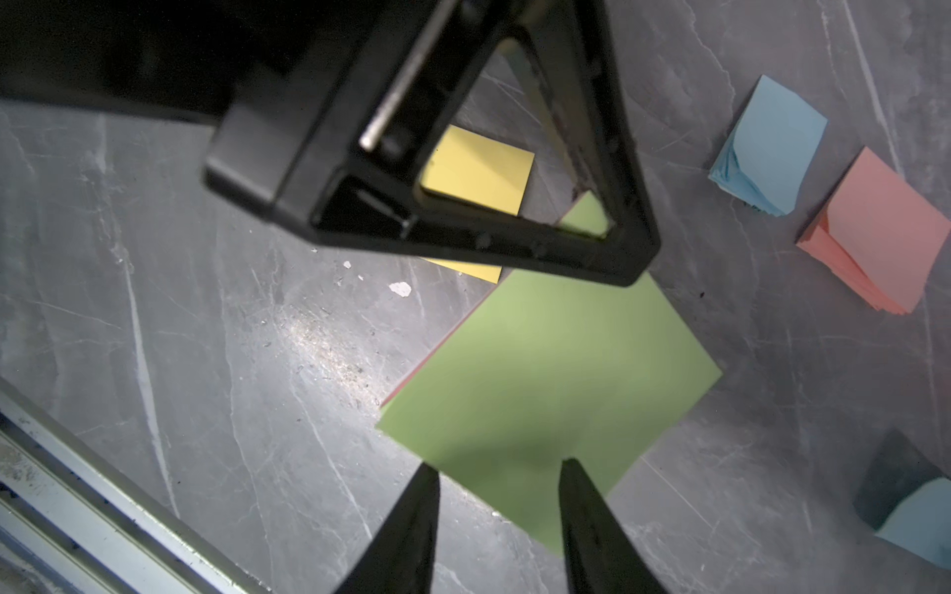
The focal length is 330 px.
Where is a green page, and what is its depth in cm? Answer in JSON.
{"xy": [572, 366], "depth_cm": 9.1}
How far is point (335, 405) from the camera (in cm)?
20.8
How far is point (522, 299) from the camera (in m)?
0.084
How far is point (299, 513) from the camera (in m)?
0.208
